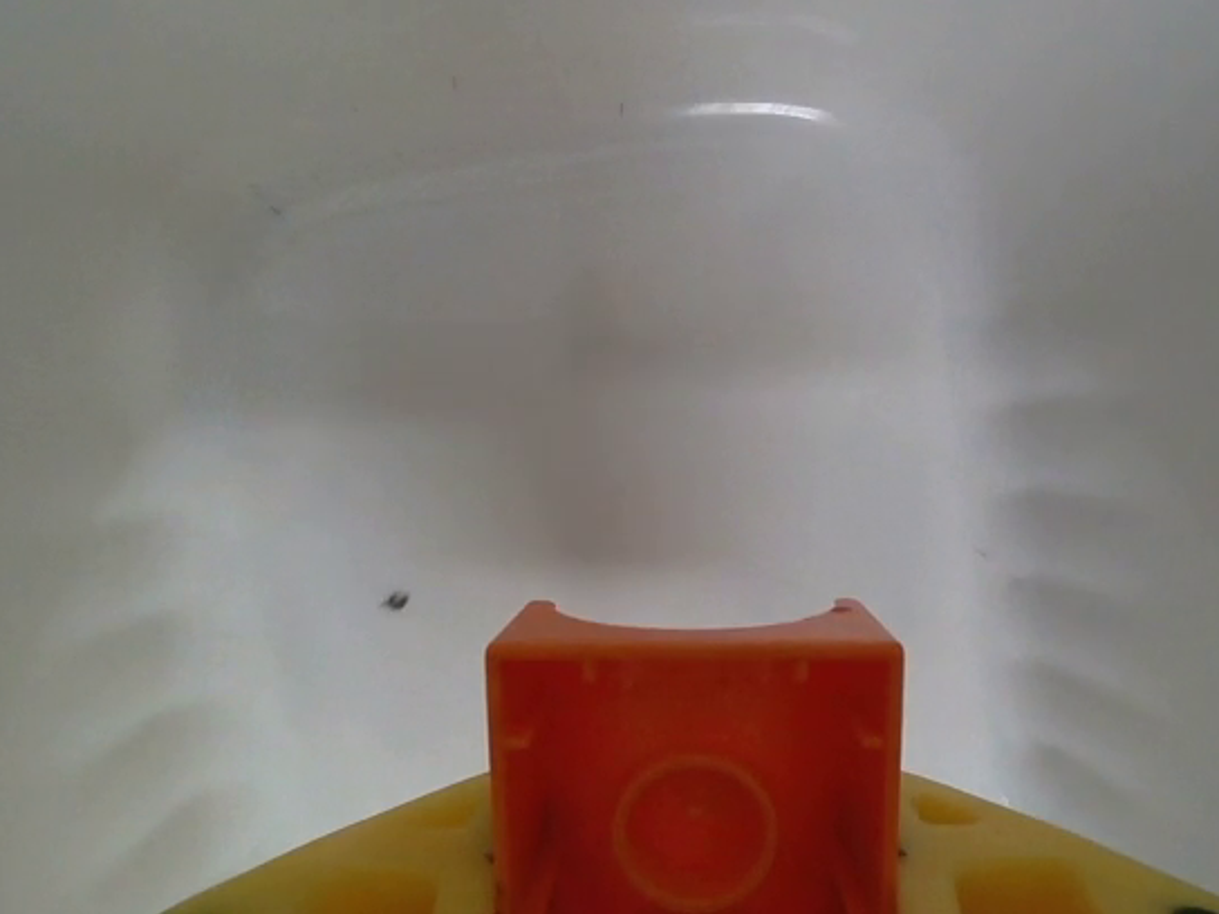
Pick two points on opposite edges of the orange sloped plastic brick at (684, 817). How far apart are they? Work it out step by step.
True span ~ 2.8 cm
Edge pixels: (496, 817), (895, 817)
Span in pixels = 895 - 496 = 399 px
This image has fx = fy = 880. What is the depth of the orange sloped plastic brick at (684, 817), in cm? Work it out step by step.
Distance from the camera = focal length * true span / span in pixels = 880 * 2.8 / 399 = 6.2 cm
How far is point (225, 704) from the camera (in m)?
0.140
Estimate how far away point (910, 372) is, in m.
0.146
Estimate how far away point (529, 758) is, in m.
0.064
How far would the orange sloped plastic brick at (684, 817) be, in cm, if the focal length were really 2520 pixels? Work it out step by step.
Distance from the camera = focal length * true span / span in pixels = 2520 * 2.8 / 399 = 17.7 cm
